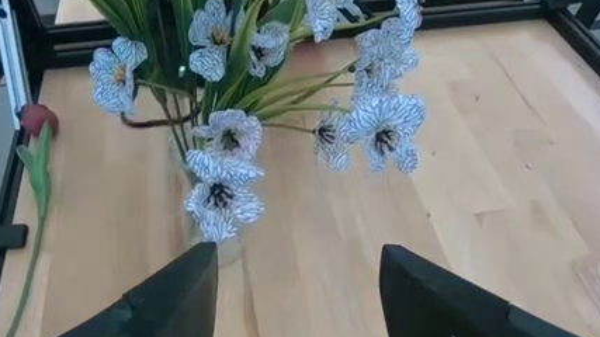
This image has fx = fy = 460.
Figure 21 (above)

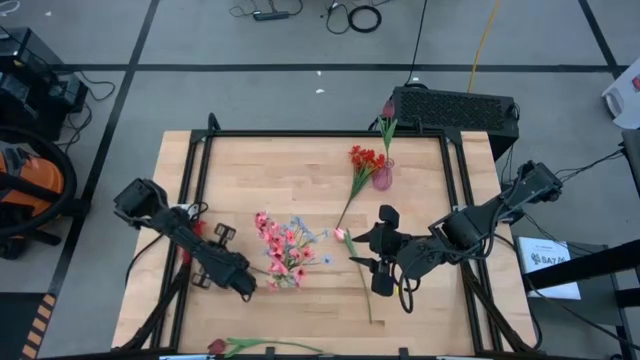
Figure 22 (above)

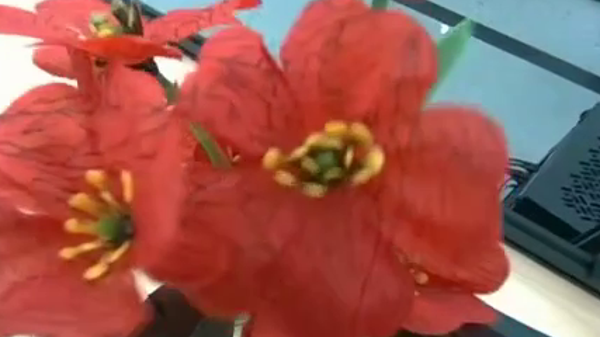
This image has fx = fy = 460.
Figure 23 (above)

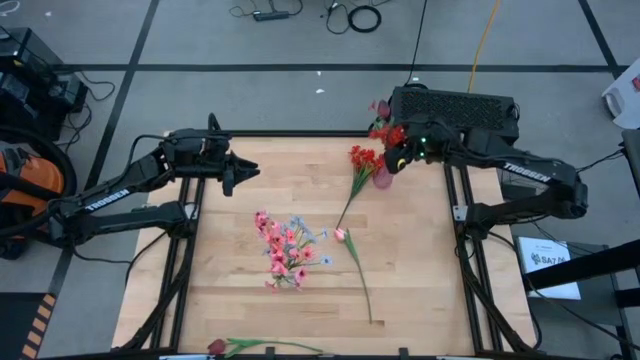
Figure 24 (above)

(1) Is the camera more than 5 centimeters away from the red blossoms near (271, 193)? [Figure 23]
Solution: yes
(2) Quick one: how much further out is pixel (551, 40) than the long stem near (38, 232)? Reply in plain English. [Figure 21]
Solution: Close to 25.1 centimeters.
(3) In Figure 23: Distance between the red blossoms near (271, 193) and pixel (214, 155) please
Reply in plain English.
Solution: It comes to 1.0 centimeters.
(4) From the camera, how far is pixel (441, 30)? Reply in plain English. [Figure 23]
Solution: Looks like 172.5 centimeters.
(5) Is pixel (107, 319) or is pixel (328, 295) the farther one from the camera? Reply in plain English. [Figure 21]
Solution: My answer is pixel (328, 295).
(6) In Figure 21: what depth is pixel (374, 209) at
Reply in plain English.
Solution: 47.4 centimeters, roughly.
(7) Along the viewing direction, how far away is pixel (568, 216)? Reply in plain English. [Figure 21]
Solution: It's roughly 48.3 centimeters from the lens.
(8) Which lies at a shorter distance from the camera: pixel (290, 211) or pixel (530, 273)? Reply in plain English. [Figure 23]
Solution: I'd say pixel (290, 211).
